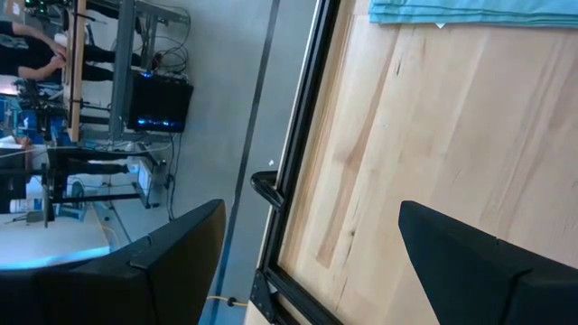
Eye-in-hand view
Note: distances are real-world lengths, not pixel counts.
the point at 275,129 → the point at 46,212 length: 8 ft
farther one between the point at 115,119 and the point at 275,129: the point at 115,119
nearer to lens (the point at 46,212 / the point at 411,52): the point at 411,52
the point at 165,143 camera range: 10 ft
